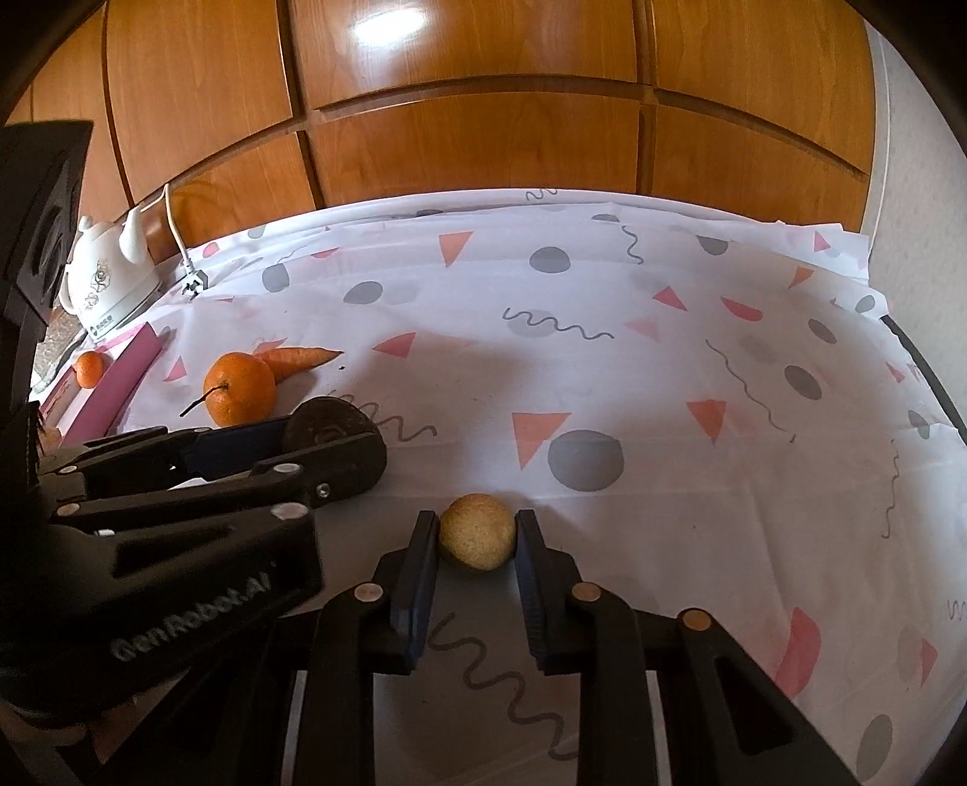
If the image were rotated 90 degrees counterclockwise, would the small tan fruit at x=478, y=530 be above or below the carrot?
Above
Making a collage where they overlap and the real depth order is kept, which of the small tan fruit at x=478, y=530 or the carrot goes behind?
The carrot
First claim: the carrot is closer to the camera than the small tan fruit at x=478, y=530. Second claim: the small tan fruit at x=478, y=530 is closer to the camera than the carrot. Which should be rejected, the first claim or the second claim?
The first claim
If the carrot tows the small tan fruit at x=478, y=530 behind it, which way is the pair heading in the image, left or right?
Left
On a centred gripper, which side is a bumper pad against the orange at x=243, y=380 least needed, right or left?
Right
